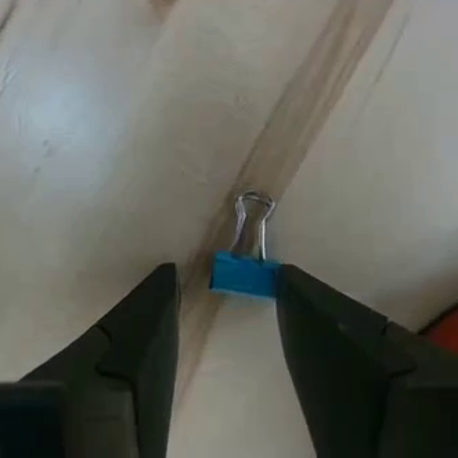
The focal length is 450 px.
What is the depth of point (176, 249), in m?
0.108
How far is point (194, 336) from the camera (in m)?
0.111
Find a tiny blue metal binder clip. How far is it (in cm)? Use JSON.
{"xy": [244, 276], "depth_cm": 10.5}
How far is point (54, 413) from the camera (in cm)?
3.5
